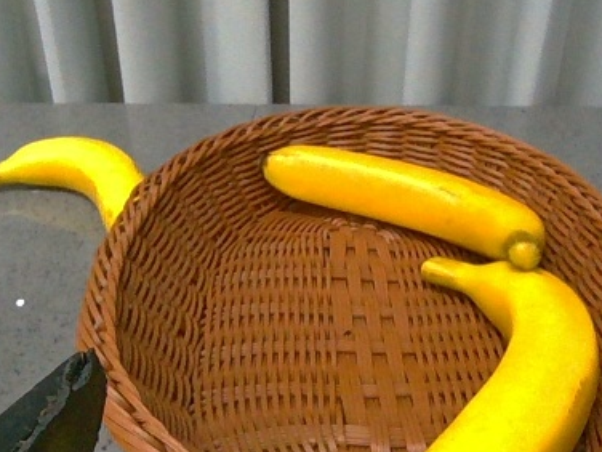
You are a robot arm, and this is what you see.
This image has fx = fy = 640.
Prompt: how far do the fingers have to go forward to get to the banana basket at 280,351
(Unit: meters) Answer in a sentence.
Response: Looking down the gripper's axis, the fingertips are behind the banana basket at 280,351 by 0.165 m.

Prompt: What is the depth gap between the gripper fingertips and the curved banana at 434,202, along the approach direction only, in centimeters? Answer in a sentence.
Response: The approach depth from the fingertips to the curved banana at 434,202 is about 25.5 cm.

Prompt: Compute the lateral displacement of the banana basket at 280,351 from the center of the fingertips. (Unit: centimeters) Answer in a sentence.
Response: With respect to the gripper tips, the lateral displacement of the banana basket at 280,351 is 1.3 cm to the left.

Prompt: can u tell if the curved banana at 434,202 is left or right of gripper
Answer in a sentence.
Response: With the gripper as reference, the curved banana at 434,202 sits to the right.

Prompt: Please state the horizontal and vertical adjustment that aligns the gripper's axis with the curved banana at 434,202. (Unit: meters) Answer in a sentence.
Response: The alignment correction needed for the curved banana at 434,202 in the gripper's frame is 0.076 m to the right and 0.110 m down.

